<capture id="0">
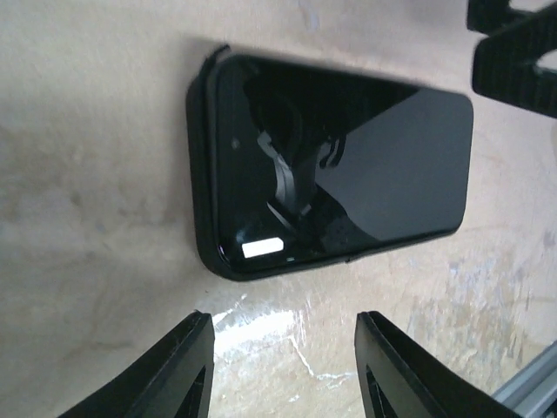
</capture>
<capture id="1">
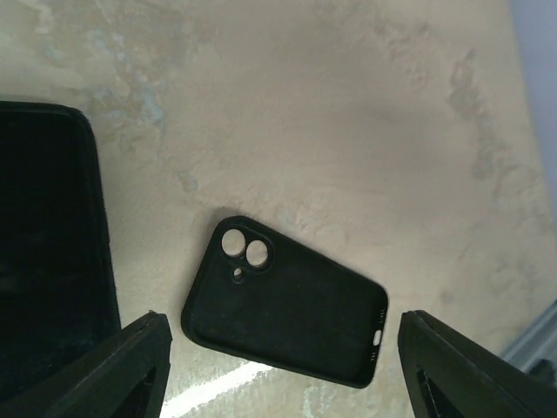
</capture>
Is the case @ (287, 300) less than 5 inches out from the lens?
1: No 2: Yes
1
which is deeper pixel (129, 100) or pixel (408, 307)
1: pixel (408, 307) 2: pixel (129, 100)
1
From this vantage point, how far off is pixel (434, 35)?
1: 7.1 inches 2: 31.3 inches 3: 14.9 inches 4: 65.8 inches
3
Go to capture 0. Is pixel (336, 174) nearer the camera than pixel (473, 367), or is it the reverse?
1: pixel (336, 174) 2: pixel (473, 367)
1
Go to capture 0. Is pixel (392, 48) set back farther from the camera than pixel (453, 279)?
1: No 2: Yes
1
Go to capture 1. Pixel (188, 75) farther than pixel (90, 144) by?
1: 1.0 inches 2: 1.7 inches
2
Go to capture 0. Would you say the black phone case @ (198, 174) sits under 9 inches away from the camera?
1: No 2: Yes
2
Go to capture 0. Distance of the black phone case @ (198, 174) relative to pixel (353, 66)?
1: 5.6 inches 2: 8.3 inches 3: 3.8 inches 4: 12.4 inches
3
